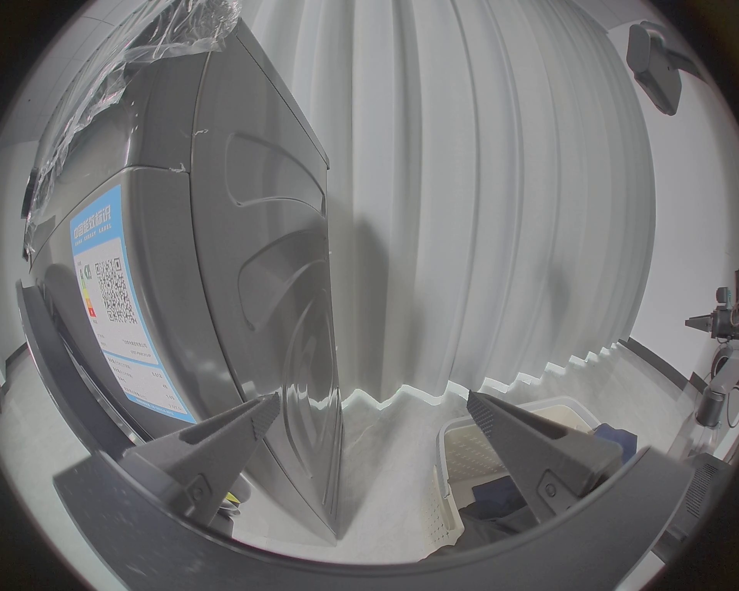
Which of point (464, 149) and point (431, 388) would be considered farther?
point (431, 388)

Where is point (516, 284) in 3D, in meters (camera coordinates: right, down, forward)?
(0.582, -0.041, 0.683)

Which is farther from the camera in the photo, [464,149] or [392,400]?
[392,400]

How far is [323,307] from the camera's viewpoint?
0.357 meters

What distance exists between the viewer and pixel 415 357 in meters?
0.766

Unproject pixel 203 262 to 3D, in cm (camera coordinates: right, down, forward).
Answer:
(-7.7, -1.5, 7.6)

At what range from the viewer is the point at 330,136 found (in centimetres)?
45.6

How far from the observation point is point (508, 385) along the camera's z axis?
79.2 centimetres

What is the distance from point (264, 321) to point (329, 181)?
48.5cm

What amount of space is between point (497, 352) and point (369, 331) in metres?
0.600

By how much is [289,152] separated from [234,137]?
0.334ft

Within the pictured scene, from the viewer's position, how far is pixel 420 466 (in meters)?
0.510

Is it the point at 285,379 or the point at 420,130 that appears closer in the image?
the point at 285,379

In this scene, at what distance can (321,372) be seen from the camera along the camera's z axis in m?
0.326

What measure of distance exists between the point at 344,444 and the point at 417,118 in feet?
3.612

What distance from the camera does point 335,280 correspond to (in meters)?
0.590

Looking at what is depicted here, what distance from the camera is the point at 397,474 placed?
1.602ft

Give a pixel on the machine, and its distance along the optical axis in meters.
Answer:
(230, 291), 0.099 meters
